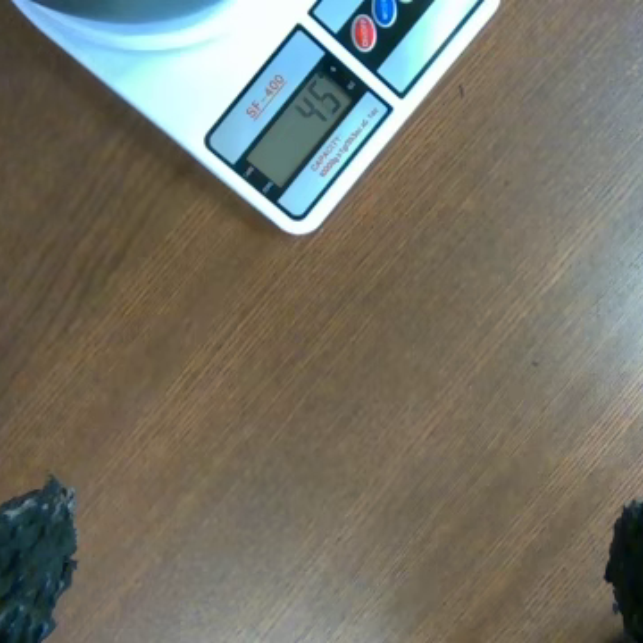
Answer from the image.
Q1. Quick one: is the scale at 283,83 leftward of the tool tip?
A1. Yes.

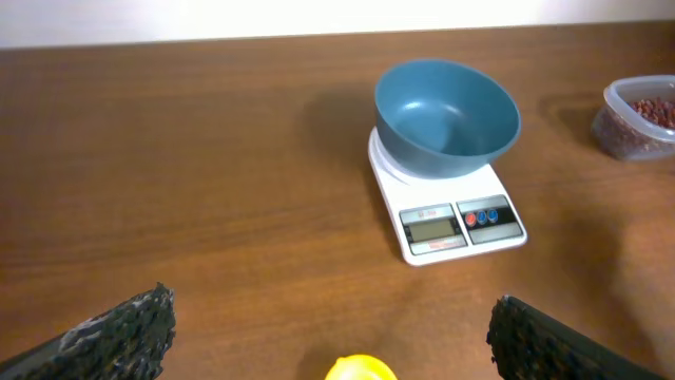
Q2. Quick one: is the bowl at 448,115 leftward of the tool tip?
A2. No.

